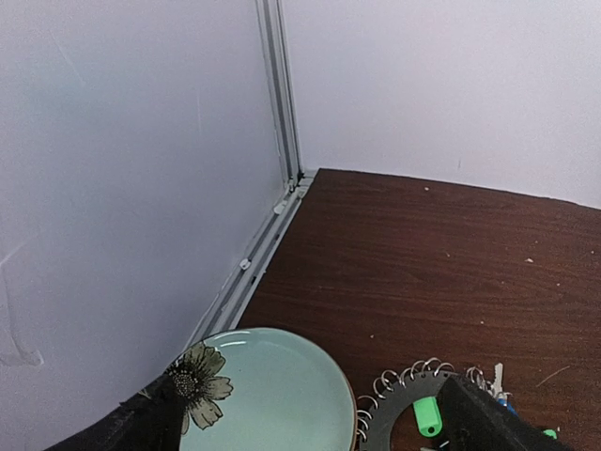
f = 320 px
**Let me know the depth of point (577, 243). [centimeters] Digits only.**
37.9

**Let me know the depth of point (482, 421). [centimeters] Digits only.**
6.8

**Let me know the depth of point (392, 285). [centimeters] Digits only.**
37.0

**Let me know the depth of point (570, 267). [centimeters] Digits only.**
34.9

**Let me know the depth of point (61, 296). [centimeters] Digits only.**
19.7

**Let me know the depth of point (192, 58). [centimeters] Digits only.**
30.6

